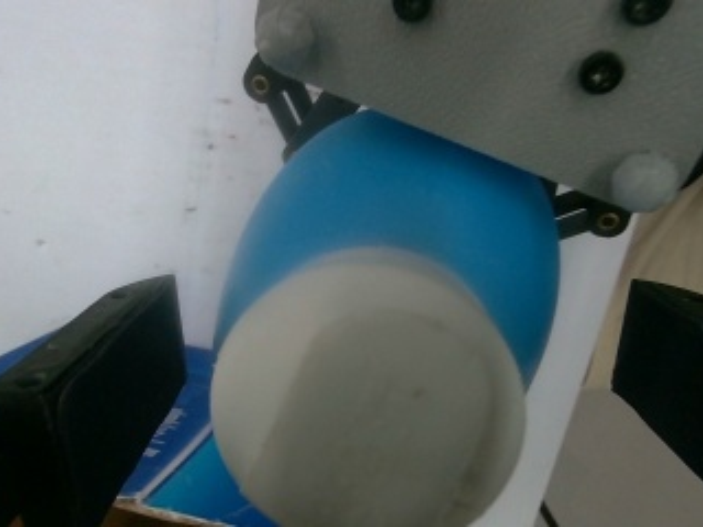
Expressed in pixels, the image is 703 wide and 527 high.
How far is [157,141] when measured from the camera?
329 millimetres

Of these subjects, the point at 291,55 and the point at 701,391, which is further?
the point at 701,391

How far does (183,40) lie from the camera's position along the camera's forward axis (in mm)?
314

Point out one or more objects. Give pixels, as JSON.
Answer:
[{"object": "white cap", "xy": [367, 385]}]

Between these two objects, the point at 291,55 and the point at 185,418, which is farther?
the point at 185,418

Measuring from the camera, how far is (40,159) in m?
0.34

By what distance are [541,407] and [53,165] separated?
0.40 metres

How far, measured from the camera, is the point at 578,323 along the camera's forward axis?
349 mm

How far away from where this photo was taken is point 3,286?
1.169 feet

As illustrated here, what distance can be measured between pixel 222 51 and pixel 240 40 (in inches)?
0.54

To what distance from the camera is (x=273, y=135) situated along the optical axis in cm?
32.4

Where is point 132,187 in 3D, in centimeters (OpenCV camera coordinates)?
(-15.5, -5.4, 33.6)

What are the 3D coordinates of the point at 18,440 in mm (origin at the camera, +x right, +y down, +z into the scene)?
(-50, 26, 70)

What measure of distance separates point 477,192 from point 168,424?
24.5 centimetres

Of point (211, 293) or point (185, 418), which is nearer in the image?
point (185, 418)

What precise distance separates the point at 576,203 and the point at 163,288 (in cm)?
10.6

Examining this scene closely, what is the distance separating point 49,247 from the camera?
0.35m

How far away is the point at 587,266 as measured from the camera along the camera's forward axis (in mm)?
339
